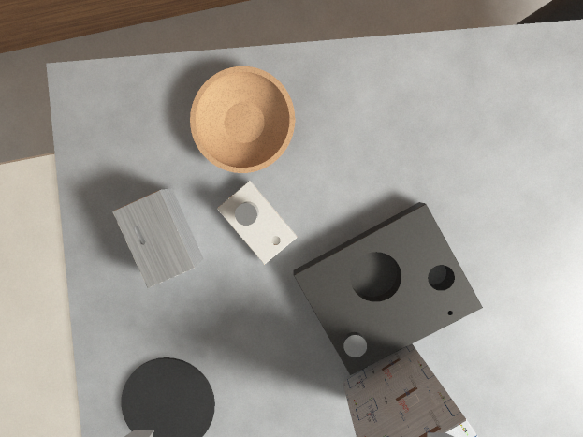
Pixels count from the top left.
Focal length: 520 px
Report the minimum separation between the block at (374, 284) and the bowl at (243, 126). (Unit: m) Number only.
0.091
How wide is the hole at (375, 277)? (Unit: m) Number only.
0.043
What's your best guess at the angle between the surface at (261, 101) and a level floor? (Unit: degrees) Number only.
31
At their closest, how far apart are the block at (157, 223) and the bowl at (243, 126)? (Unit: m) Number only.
0.043
